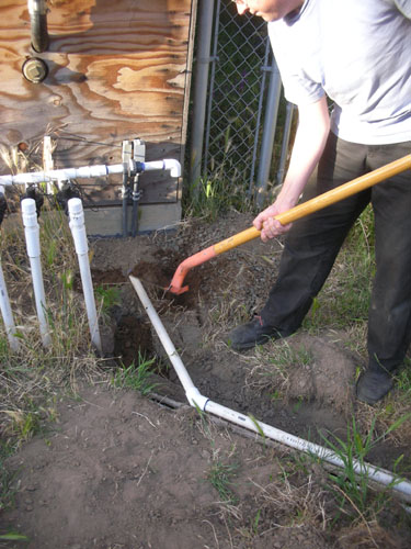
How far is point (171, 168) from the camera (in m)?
2.955
